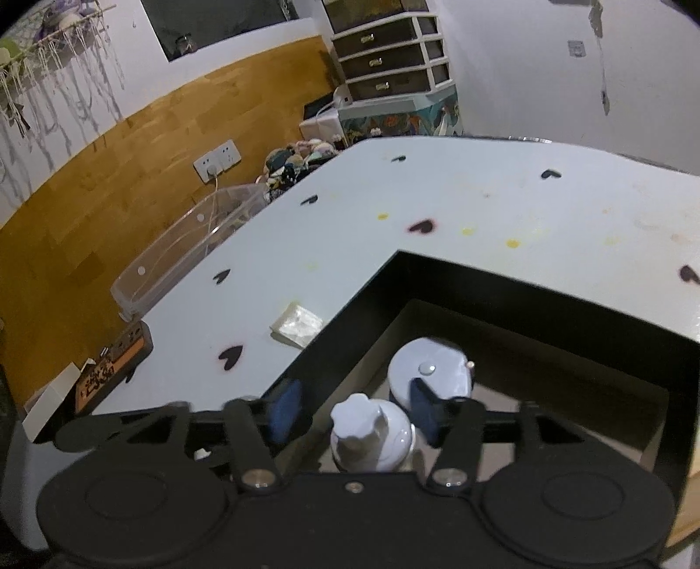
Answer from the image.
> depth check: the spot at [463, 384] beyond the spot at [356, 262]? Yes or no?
No.
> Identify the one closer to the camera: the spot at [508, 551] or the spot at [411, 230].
The spot at [508, 551].
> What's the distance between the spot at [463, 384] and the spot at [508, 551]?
Roughly 15.5 cm.
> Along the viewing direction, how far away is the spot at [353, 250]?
Roughly 35.7 cm.
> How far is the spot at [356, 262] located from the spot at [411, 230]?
Roughly 7.2 cm.
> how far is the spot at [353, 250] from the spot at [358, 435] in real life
Roughly 23.3 cm.
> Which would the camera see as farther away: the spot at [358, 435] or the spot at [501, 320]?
The spot at [501, 320].
